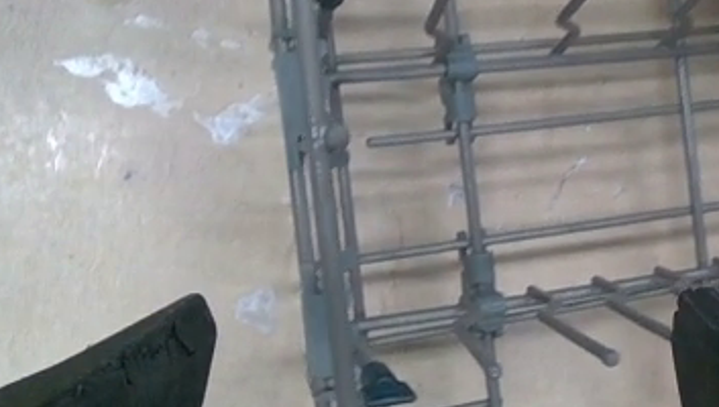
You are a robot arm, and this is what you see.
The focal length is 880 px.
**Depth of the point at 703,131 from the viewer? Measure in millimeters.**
354 millimeters

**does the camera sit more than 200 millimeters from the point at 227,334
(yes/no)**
Yes

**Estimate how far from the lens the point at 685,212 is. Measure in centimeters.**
35.0 centimeters

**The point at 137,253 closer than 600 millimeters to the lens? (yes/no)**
Yes

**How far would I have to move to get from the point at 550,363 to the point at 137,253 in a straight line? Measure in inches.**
6.4 inches

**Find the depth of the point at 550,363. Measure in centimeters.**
35.1 centimeters

